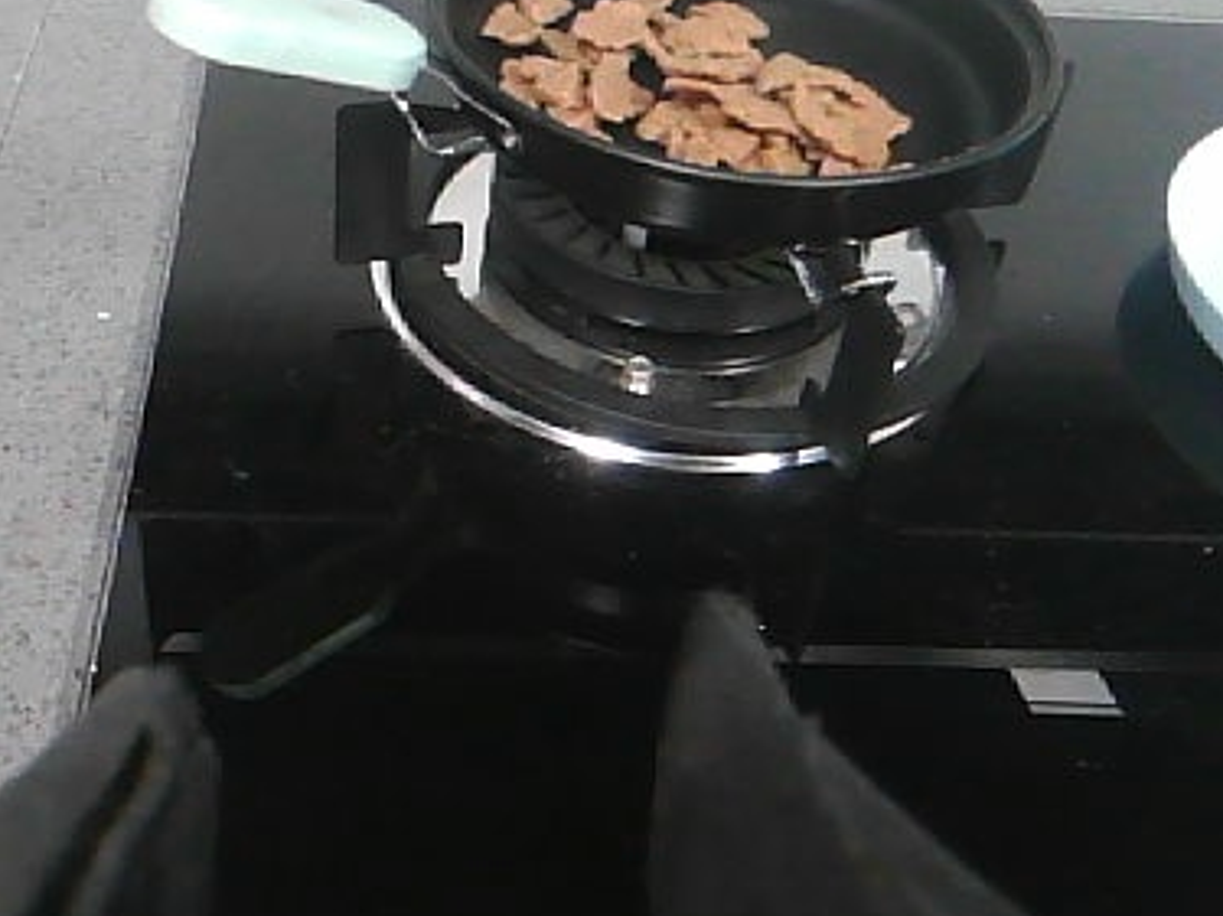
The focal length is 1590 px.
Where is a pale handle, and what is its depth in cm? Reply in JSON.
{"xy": [242, 21], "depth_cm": 34.0}
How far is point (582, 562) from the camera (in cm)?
39.1
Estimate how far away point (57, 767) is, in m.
0.101
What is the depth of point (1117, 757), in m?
0.358
